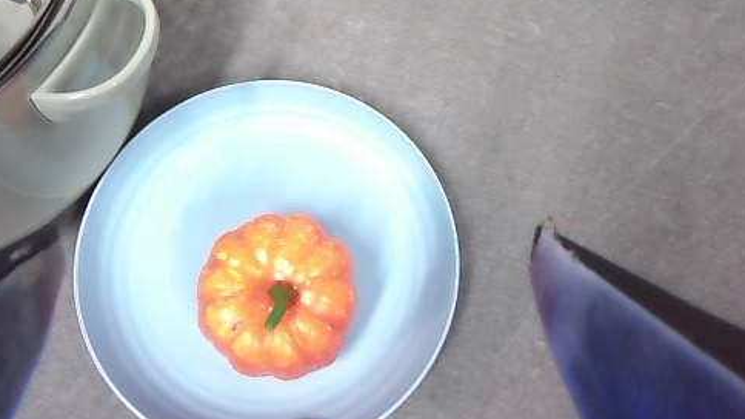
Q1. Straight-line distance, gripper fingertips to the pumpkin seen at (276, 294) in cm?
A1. 19.4

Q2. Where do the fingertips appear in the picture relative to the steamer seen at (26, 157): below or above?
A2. below

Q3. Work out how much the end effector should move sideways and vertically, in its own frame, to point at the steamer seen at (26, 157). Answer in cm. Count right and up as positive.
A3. [-12.4, -6.3]

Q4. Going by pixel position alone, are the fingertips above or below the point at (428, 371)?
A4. above

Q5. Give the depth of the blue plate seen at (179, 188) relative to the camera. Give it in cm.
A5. 39.9

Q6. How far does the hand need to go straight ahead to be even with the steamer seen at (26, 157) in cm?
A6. 17.3

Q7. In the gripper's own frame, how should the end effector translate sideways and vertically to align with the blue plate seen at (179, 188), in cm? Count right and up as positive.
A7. [-6.8, -11.4]

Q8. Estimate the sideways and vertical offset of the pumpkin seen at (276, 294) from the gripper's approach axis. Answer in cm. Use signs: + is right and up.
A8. [-1.0, -12.2]

